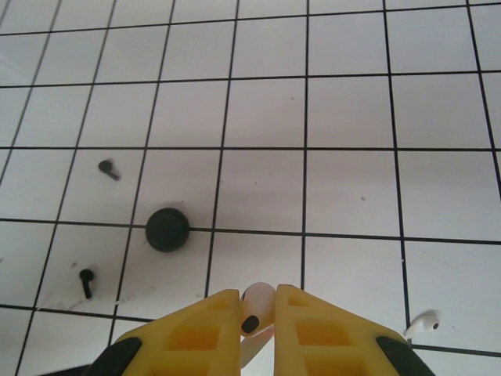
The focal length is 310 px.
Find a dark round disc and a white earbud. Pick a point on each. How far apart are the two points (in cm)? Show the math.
Dark round disc: at (167, 227), depth: about 33.4 cm
White earbud: at (427, 321), depth: about 28.7 cm
Difference across the image: about 26.8 cm
Depth difference = 33.4 - 28.7 = 4.7 cm
Distance = sqrt(difference across the image^2 + depth difference^2) = sqrt(26.8^2 + 4.7^2) = 27.2 cm
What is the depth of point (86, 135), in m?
0.41
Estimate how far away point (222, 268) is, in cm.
33.1
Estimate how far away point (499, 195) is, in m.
0.31
